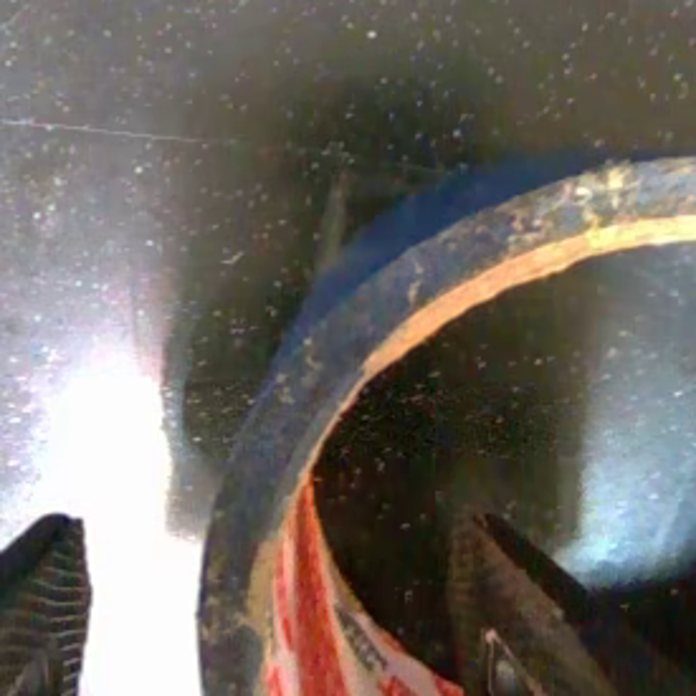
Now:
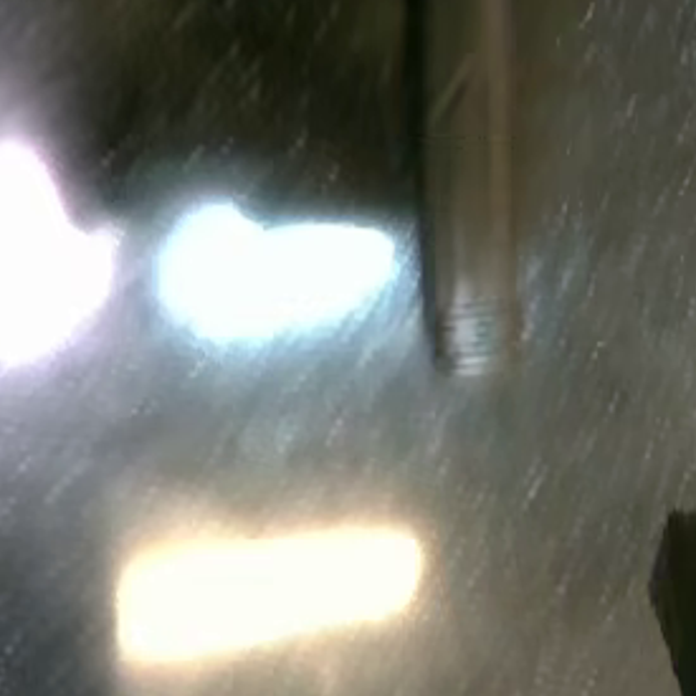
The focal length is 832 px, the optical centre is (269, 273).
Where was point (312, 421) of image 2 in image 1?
out of view
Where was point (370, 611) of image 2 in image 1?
out of view
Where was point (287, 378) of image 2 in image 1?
out of view
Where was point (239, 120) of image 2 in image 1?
out of view
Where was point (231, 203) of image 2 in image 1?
out of view
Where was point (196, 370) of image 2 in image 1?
out of view
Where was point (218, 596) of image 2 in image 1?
out of view
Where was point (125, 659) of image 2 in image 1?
out of view
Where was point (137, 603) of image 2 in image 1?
out of view
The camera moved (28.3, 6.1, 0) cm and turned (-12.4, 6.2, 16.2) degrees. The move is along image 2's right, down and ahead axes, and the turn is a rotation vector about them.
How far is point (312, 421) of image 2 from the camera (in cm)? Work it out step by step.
Same point in image 1: out of view, so can't triangulate
Estimated depth ≈ 20.1 cm
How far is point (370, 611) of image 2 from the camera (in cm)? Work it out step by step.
Same point in image 1: out of view, so can't triangulate
Estimated depth ≈ 21.5 cm
